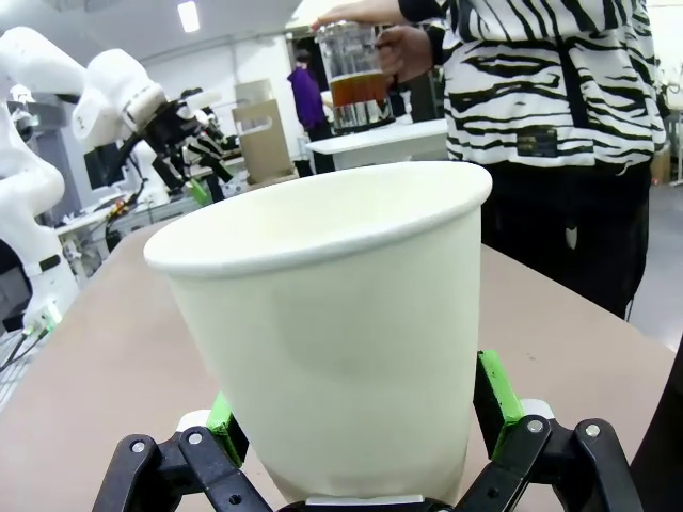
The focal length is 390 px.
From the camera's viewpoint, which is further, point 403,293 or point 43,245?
point 43,245

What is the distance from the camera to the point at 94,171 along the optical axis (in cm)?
271.1

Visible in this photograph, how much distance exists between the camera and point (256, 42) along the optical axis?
5.572 meters

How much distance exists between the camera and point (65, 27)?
96.27 inches

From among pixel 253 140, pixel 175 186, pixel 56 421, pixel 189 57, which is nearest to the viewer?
pixel 56 421

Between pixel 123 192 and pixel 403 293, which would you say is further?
pixel 123 192

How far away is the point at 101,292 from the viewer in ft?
1.846

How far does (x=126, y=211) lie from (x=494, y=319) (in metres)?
2.424

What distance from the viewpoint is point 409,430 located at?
79 mm

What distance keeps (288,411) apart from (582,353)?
251 mm

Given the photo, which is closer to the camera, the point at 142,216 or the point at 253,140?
the point at 253,140

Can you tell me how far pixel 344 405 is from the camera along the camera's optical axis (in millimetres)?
73

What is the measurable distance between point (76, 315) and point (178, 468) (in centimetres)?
54.9

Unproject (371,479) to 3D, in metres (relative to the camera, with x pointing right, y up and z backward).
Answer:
(0.007, -0.051, -0.083)

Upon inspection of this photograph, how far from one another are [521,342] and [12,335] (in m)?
1.214

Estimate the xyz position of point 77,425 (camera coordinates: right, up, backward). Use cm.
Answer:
(-23.2, -14.1, -26.5)

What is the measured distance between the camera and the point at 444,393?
0.265 feet

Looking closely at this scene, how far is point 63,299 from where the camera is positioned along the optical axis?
0.723m

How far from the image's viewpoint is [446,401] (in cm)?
8.2

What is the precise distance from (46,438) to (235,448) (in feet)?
0.958

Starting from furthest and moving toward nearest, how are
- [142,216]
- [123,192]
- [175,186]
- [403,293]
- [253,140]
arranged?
[123,192], [142,216], [253,140], [175,186], [403,293]

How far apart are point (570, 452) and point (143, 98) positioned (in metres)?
0.654

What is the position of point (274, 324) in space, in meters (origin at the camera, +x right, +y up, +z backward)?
(-0.011, -0.010, -0.065)
